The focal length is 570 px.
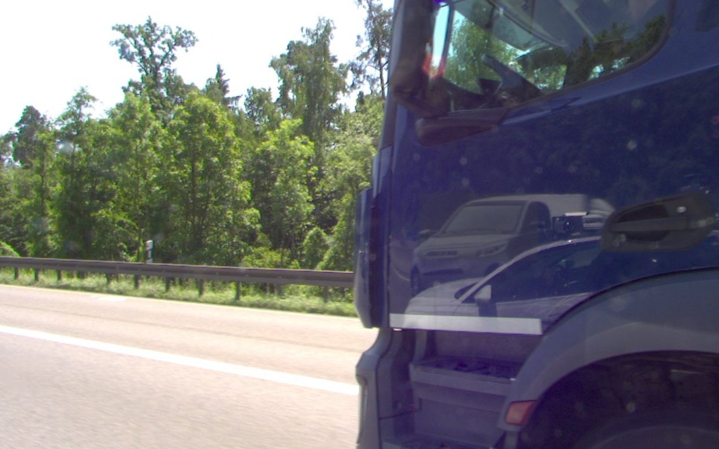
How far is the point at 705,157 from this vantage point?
1524mm

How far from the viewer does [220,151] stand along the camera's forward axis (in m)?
30.9

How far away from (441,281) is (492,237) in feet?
0.83

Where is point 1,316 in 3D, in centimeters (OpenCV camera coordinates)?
(-653, 163, 1123)

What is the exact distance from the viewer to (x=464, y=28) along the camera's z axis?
1.50 m

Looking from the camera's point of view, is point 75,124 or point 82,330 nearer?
point 82,330

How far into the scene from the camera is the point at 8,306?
12835mm

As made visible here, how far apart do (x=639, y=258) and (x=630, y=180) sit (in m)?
0.22

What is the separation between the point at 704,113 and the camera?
1.50 meters

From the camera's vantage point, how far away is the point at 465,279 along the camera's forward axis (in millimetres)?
1961

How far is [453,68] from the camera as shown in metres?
1.66

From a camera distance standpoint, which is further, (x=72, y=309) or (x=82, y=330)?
(x=72, y=309)

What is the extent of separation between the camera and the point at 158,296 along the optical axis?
47.7 feet

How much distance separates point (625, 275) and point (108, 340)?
8.29 meters

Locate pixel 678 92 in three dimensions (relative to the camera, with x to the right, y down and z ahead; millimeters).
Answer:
(899, -361, 1532)

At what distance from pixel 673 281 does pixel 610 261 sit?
0.18 metres

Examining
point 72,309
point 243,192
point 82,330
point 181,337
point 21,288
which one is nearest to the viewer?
point 181,337

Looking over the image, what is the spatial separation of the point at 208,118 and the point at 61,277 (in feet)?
48.3

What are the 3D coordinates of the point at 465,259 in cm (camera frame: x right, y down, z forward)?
(38, 12, 197)

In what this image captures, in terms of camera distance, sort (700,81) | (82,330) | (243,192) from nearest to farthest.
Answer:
(700,81) → (82,330) → (243,192)

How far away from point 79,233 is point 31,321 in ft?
97.3

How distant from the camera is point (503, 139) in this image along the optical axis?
1902 millimetres

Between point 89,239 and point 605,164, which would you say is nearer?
point 605,164
